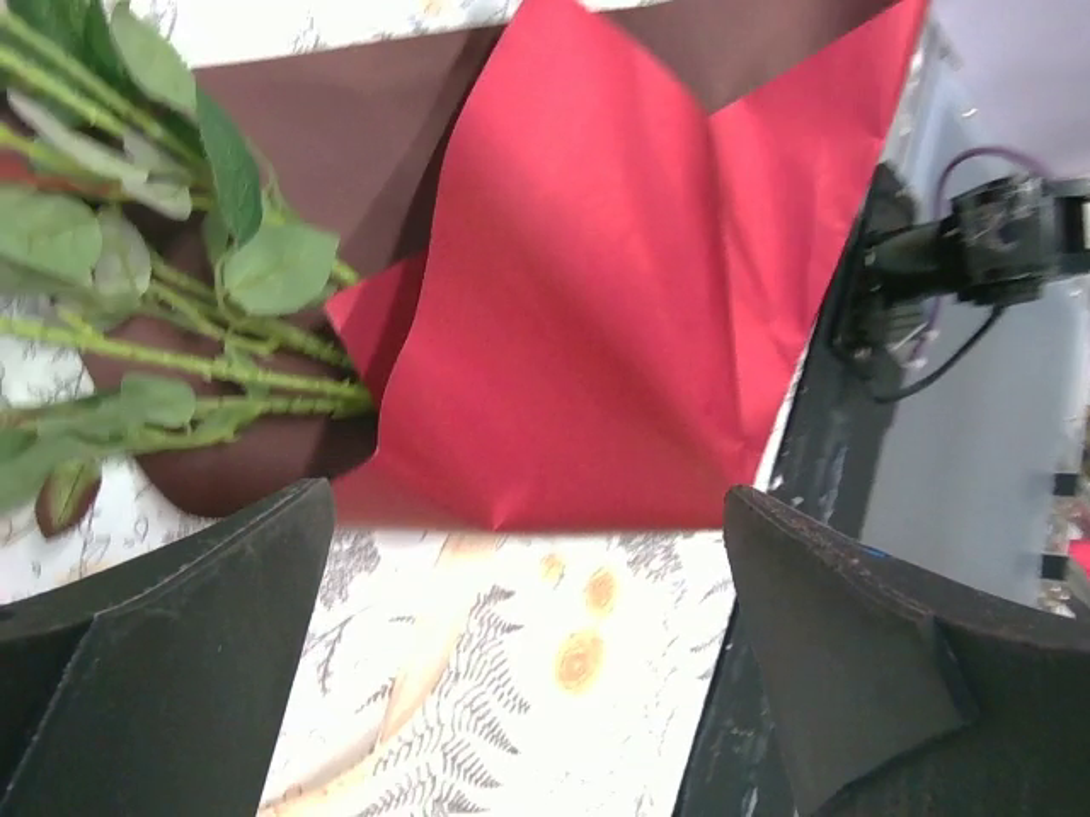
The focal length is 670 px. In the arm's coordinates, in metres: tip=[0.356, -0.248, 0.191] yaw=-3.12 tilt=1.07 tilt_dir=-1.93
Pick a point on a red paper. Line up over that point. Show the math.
Red paper: at (554, 392)
Spot straight below the gripper: (307, 480)
Offset right in the image ≈ 0.118 m
Offset up in the image ≈ 0.045 m
Image right, in the arm's axes = (cos(yaw), sin(yaw)) = (cos(-3.12), sin(-3.12)) = (-1.000, -0.022)
Image up, in the arm's axes = (-sin(yaw), cos(yaw)) = (0.022, -1.000)
Move = offset right * image right + offset up * image up = 0.118 * (-1.000, -0.022) + 0.045 * (0.022, -1.000) = (-0.117, -0.048) m
New position = tip + move = (0.356, -0.248) + (-0.117, -0.048) = (0.239, -0.296) m
Length of the move = sqrt((-0.117)^2 + (-0.048)^2) = 0.126 m
Lined up to begin with (within 0.02 m)? 0.126 >= 0.02, so no
